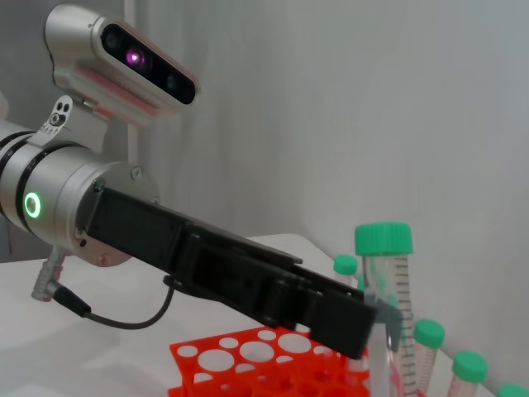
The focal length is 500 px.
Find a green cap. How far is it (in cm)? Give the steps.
Position in the image: (469, 367)
Edge pixels: (465, 381), (475, 352)
Size in pixels = sqrt((475 - 465)^2 + (381 - 352)^2) = 31 px
Real size ≈ 2.0 cm
Distance = focal length * real size / size in pixels = 500 * 2.0 / 31 = 32.3 cm
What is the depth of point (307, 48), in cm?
73.0
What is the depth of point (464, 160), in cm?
50.1
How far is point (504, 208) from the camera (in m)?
0.466
